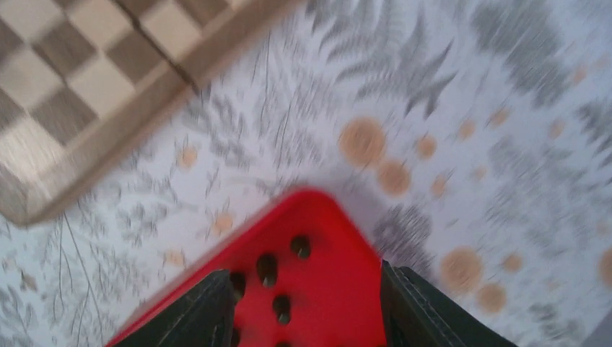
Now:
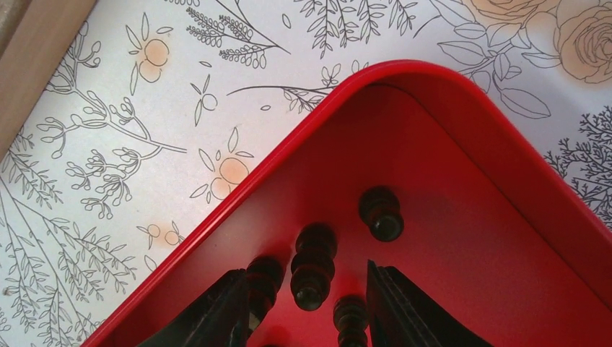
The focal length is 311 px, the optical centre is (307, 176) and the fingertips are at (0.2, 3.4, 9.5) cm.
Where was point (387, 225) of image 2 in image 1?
[304, 251]
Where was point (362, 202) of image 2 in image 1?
[292, 242]
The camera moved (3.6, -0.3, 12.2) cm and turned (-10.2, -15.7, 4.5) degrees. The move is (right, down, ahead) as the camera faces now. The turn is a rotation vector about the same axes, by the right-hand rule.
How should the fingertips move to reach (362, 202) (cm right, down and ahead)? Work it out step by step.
Same point in image 1: (292, 242)
Lens distortion: small
Corrected for the turn = (292, 242) rotated by (10.2, 15.7, -4.5) degrees = (381, 184)
Shift in x = 381 − 362 = 19 px
Pixels from centre = 381 − 307 = 74 px
Depth = (focal length × move right − pixels from centre × move ahead) ÷ shift = (311 × 3.6 − 74 × 12.2) ÷ 19 = (1119.6 − 902.8) ÷ 19 = 216.8 ÷ 19 = 11.4 cm
Right of the camera = (x − centre x) × depth ÷ focal length = (362 − 307) × 11.4 ÷ 311 = 2.0 cm
Down from the camera = (y − centre y) × depth ÷ focal length = (202 − 176) × 11.4 ÷ 311 = 1.0 cm
From the fingertips = (right, down, depth) − fingertips = (2.0, 1.0, 11.4) − (0.2, 3.4, 9.5) = (1.8, -2.4, 1.9) cm
Between the fingers? no
